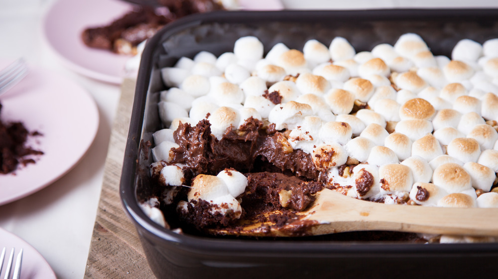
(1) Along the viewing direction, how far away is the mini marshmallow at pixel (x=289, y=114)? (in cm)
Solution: approximately 26.2 cm
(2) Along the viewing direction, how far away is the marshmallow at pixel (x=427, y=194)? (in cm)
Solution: approximately 23.9 cm
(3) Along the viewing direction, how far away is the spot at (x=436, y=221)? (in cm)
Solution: approximately 22.3 cm
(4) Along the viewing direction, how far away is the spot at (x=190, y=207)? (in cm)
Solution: approximately 23.8 cm
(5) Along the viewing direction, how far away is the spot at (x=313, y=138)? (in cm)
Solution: approximately 26.0 cm
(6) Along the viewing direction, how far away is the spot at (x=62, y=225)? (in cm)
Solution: approximately 27.6 cm
